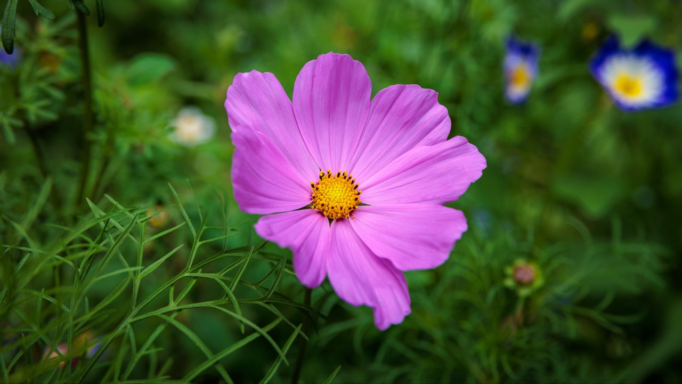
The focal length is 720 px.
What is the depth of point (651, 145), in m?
0.409
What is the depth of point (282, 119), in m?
0.196
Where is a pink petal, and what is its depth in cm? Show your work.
Pixel: (427, 174)
Endpoints: (362, 194), (484, 158)
Size in the image = sqrt((484 - 362)^2 + (194 - 158)^2) = 127 px
Actual size ≈ 3.5 cm
Depth = focal length * actual size / size in the image = 720 * 3.5 / 127 = 19.8 cm
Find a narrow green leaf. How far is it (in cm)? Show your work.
Pixel: (227, 352)
Endpoints: (182, 380), (281, 319)
Size in the image = sqrt((281 - 182)^2 + (380 - 319)^2) = 116 px
Actual size ≈ 2.7 cm
Depth = focal length * actual size / size in the image = 720 * 2.7 / 116 = 16.8 cm
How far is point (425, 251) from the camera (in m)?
0.180
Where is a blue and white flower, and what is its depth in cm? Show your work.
Pixel: (520, 69)
Endpoints: (516, 103), (522, 41)
Size in the image = sqrt((522 - 516)^2 + (103 - 41)^2) = 62 px
Actual size ≈ 3.4 cm
Depth = focal length * actual size / size in the image = 720 * 3.4 / 62 = 39.5 cm
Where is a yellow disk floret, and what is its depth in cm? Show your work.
Pixel: (335, 194)
Endpoints: (310, 183), (357, 204)
Size in the image = sqrt((357 - 310)^2 + (204 - 183)^2) = 51 px
Actual size ≈ 1.5 cm
Depth = focal length * actual size / size in the image = 720 * 1.5 / 51 = 21.2 cm
